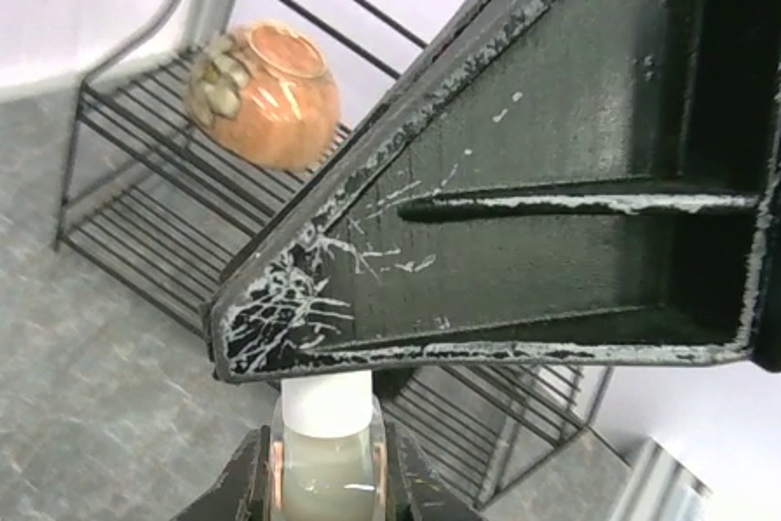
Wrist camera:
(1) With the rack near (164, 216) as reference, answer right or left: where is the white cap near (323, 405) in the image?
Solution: right
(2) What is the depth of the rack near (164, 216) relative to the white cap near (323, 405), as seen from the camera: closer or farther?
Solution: farther
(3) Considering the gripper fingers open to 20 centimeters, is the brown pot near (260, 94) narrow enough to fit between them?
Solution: Yes
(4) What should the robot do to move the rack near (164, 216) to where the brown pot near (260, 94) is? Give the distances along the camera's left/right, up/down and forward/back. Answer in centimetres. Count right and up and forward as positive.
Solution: [11.0, 5.9, -15.1]
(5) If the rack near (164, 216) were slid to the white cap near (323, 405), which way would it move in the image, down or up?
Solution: down
